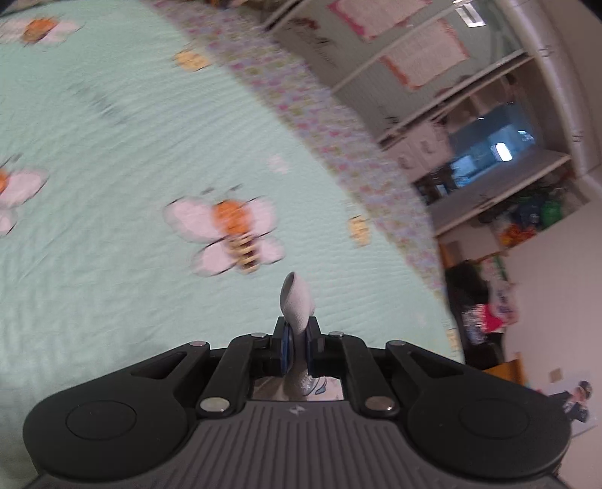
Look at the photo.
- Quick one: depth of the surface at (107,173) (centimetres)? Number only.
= 26.6
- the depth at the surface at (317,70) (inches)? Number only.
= 70.5
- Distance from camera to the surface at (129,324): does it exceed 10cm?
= Yes.
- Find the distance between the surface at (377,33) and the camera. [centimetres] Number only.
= 148.8
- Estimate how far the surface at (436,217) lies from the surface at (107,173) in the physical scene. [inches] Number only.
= 115.0
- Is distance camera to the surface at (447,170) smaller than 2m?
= No.
